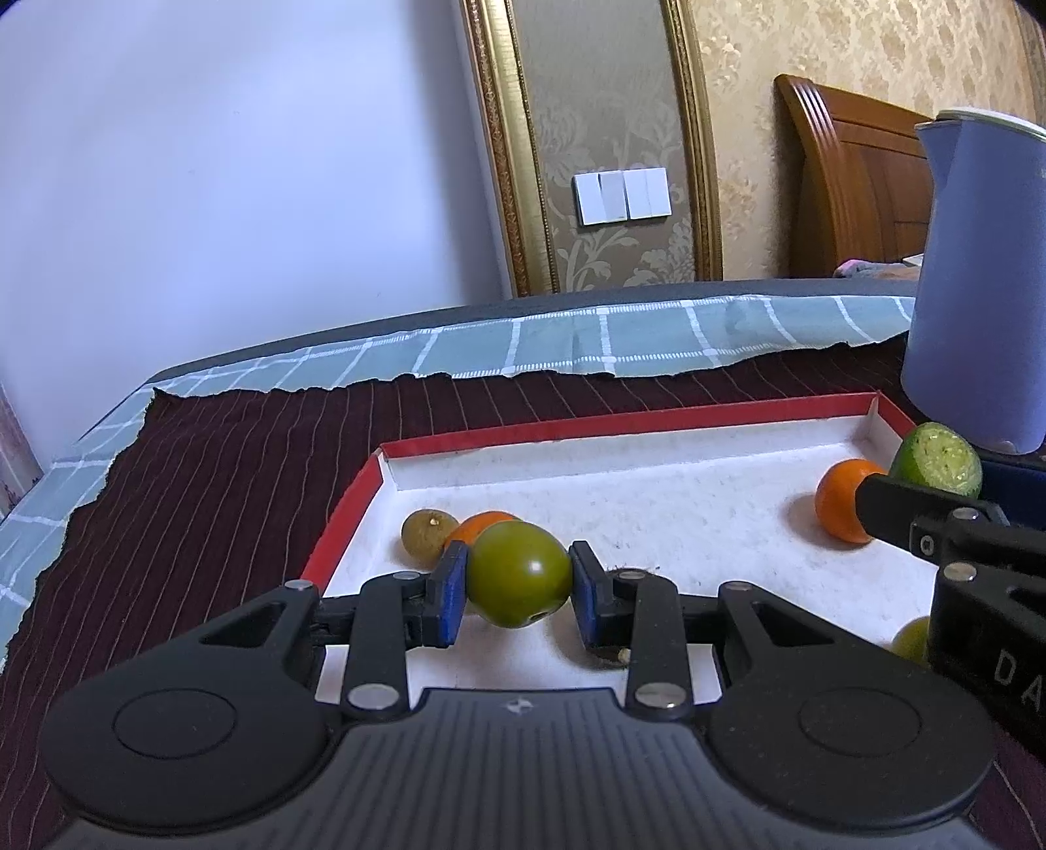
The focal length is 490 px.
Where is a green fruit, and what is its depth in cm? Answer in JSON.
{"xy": [521, 577], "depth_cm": 13.1}
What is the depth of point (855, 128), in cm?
72.8
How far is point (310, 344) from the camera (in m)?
0.604
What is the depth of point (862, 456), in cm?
24.7
